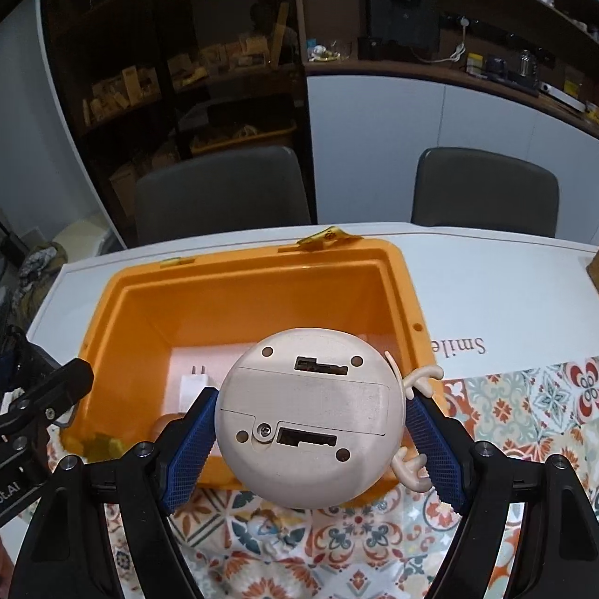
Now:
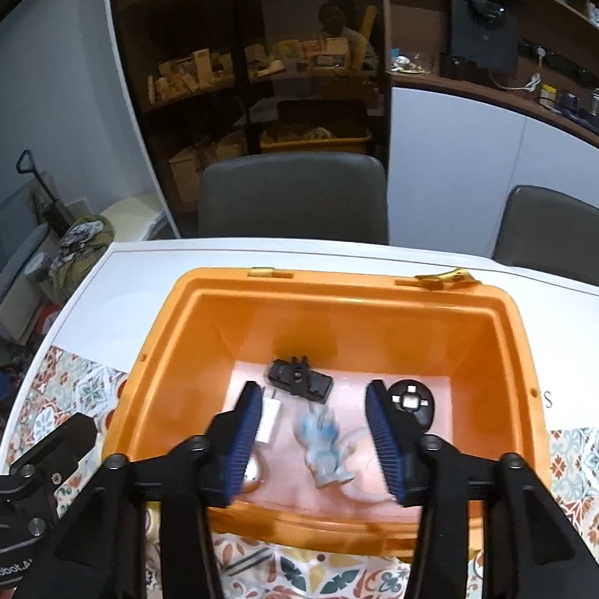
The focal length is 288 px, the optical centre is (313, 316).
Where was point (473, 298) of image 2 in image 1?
[355, 252]
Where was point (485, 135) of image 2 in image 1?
[404, 109]
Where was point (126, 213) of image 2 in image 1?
[77, 235]
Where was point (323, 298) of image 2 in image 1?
[221, 274]
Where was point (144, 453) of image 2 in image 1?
[94, 426]
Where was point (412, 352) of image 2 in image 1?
[317, 312]
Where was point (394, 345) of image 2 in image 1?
[297, 308]
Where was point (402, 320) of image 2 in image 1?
[294, 283]
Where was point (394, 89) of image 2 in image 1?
[309, 79]
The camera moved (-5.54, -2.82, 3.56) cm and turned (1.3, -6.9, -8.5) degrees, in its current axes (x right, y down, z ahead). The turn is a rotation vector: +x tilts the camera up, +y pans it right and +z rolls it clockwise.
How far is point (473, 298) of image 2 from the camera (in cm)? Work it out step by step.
Match in image 1: (355, 252)
Lens distortion: too large to triangulate
Depth by eye ≈ 20.8 cm
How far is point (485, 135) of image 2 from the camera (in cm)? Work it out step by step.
Match in image 1: (404, 109)
Lens distortion: too large to triangulate
Depth by eye ≈ 56.5 cm
